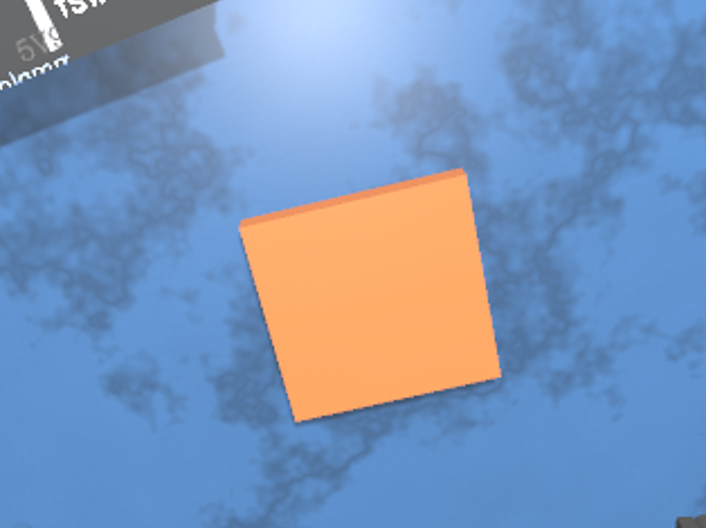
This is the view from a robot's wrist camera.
(1) Does the gap between the lens and the tile @ column 374, row 295 exceed 30 cm?
Solution: No.
(2) What's the depth of the spot at pixel column 338, row 268 in this frame? Round it.
Solution: 19 cm.
(3) The spot at pixel column 338, row 268 to the tile @ column 374, row 295, how far? Round it.
Solution: 1 cm.
(4) So is the spot at pixel column 450, row 432 further from the camera than 48 cm, would you say?
Solution: No.
(5) Is the spot at pixel column 608, row 149 out past 44 cm from the camera?
Solution: No.
(6) camera to the spot at pixel column 477, row 470 distance pls
Round it.
Solution: 22 cm.
(7) What's the distance to the spot at pixel column 592, row 349 from the camera position? Round it.
Solution: 21 cm.
